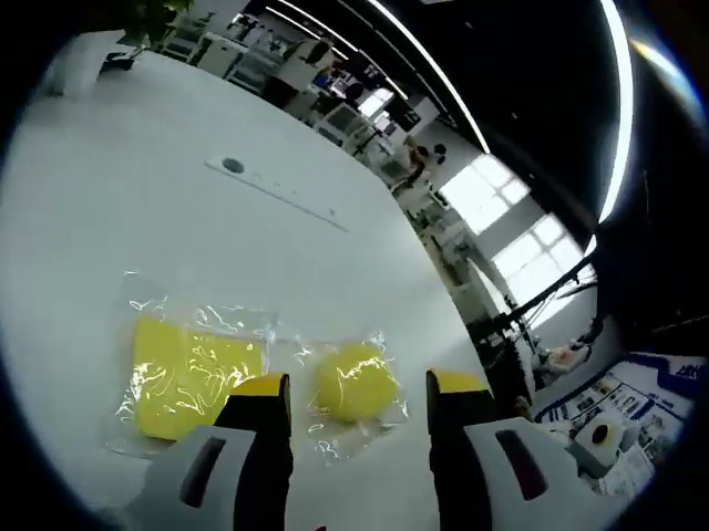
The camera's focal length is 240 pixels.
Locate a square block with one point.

(191, 373)

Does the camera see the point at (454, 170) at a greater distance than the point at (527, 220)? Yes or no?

yes

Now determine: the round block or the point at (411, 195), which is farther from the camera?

the point at (411, 195)

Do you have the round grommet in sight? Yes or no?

yes

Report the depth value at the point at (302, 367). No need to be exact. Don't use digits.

two hundred five millimetres

